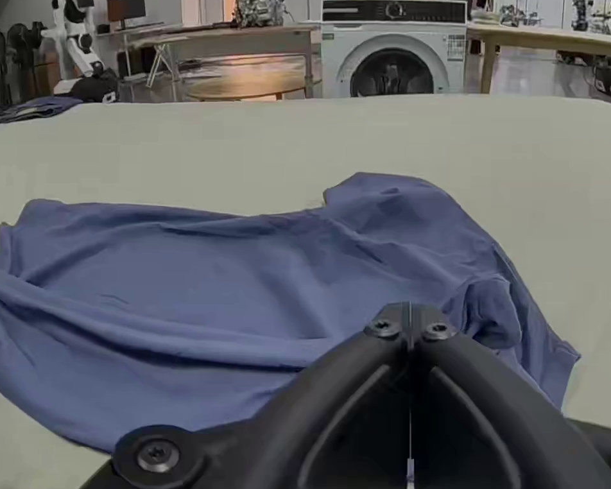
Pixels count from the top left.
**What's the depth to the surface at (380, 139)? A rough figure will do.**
approx. 63 centimeters

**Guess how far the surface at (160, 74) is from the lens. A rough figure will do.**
approx. 440 centimeters

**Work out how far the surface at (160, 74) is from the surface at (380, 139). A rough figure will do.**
approx. 477 centimeters

